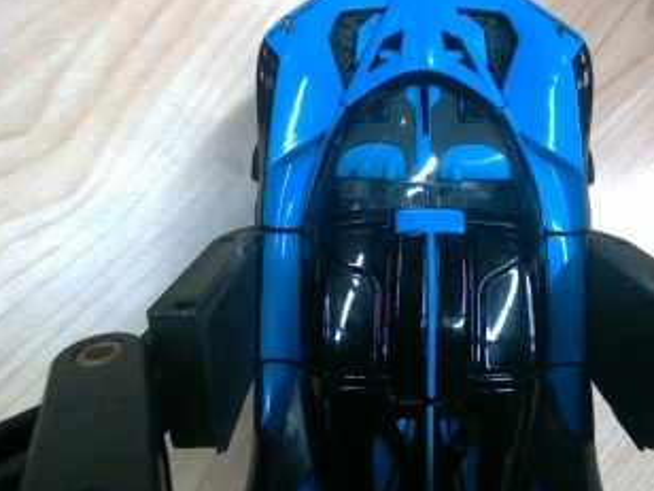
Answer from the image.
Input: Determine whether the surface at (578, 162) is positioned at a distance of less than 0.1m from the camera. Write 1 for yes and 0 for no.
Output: 1
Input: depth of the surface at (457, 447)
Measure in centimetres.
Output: Approx. 6.9cm.
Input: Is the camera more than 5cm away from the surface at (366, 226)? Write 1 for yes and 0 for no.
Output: 1
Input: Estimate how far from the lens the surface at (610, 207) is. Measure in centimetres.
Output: Approx. 13.7cm.
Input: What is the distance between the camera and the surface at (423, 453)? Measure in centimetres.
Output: Approx. 7.0cm.
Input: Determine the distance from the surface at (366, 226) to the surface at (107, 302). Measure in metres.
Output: Approx. 0.099m.
